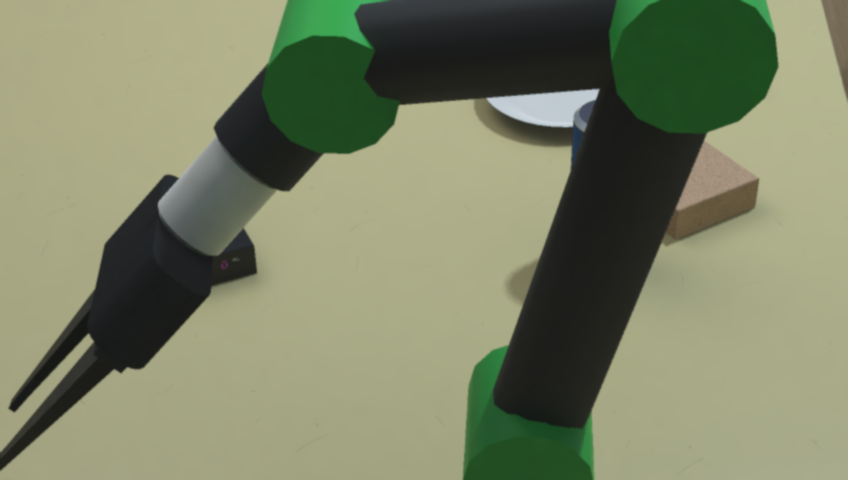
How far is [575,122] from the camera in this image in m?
1.093

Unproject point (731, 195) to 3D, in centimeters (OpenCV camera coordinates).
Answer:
(25.6, -3.7, 119.9)

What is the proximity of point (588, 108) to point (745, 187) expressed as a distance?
0.603 feet

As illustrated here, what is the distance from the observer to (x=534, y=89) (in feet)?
2.191

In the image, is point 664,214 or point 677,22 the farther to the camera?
point 664,214

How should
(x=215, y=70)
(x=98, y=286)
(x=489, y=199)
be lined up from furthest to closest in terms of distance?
(x=215, y=70), (x=489, y=199), (x=98, y=286)

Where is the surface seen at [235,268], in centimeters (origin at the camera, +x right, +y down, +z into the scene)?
(-15.0, 2.3, 114.9)

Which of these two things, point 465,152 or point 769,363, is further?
point 465,152

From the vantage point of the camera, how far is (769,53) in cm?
59.6

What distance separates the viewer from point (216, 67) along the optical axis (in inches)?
56.36

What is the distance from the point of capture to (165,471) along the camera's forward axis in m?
0.985

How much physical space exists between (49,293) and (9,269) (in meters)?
0.051

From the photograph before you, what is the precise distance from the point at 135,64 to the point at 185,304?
0.765 m

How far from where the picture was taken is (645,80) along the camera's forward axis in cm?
60.8

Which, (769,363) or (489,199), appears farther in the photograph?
(489,199)

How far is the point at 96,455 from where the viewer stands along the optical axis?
0.998m

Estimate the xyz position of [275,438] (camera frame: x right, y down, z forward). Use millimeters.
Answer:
(-104, 139, 1009)

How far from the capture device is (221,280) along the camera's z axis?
3.771 ft

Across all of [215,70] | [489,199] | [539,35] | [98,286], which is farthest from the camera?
[215,70]

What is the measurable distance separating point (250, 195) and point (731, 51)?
0.888ft

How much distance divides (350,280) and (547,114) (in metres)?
0.298

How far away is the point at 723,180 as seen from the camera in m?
1.205

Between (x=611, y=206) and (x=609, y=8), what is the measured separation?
9.3 cm
